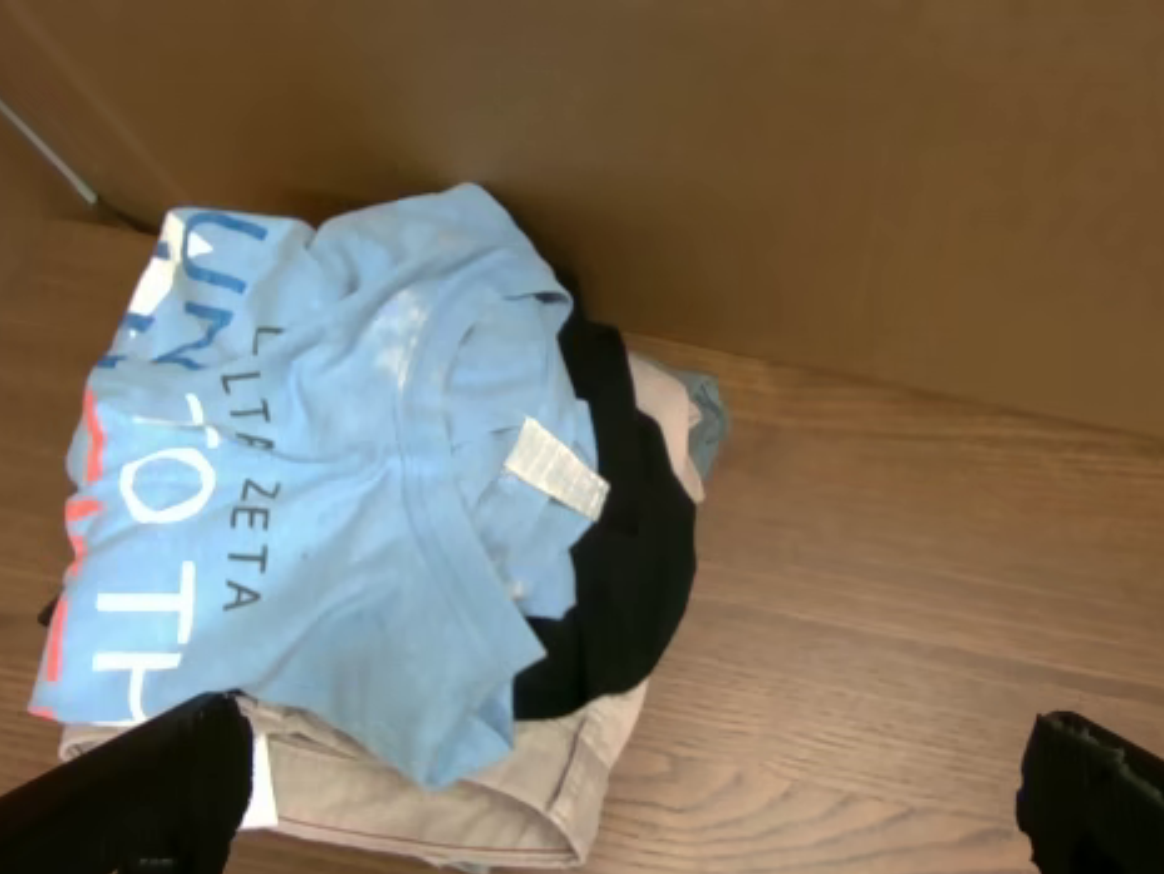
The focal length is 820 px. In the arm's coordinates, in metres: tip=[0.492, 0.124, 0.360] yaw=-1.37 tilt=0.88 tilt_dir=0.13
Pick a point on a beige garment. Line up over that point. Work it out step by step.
Beige garment: at (514, 817)
Spot straight below the gripper: (581, 793)
Offset right in the image ~ -0.031 m
Offset up in the image ~ -0.010 m
Image right, in the arm's axes = (cos(yaw), sin(yaw)) = (cos(-1.37), sin(-1.37)) = (0.199, -0.980)
Image up, in the arm's axes = (-sin(yaw), cos(yaw)) = (0.980, 0.199)
Move = offset right * image right + offset up * image up = -0.031 * (0.199, -0.980) + (-0.010) * (0.980, 0.199) = (-0.016, 0.028) m
Target = tip + move = (0.492, 0.124) + (-0.016, 0.028) = (0.476, 0.152) m
Length of the move = sqrt((-0.016)**2 + 0.028**2) = 0.032 m
Lined up to begin with (within 0.02 m)? 0.032 >= 0.02, so no
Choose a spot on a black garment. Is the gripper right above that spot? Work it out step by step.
Black garment: at (607, 639)
Spot straight below the gripper: (581, 793)
Offset right in the image ~ 0.007 m
Offset up in the image ~ 0.062 m
Image right, in the arm's axes = (cos(yaw), sin(yaw)) = (cos(-1.37), sin(-1.37)) = (0.199, -0.980)
Image up, in the arm's axes = (-sin(yaw), cos(yaw)) = (0.980, 0.199)
Move = offset right * image right + offset up * image up = 0.007 * (0.199, -0.980) + 0.062 * (0.980, 0.199) = (0.062, 0.005) m
Target = tip + move = (0.492, 0.124) + (0.062, 0.005) = (0.554, 0.129) m
Length of the move = sqrt(0.062**2 + 0.005**2) = 0.062 m
Lined up (within 0.02 m)? 0.062 >= 0.02, so no
